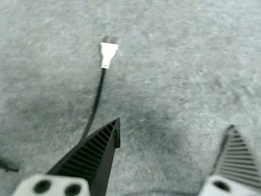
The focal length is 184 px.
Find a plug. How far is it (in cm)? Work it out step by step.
Location: (108, 54)
Edge pixels: (109, 43), (109, 66)
Span in the image = 66 − 43 = 23 px
Physical span ≈ 3.5 cm
Depth = focal length × physical span / span in the image = 184 × 3.5 / 23 = 28.0 cm
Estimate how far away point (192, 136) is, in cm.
24.2
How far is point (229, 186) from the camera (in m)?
0.065
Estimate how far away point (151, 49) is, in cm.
28.2
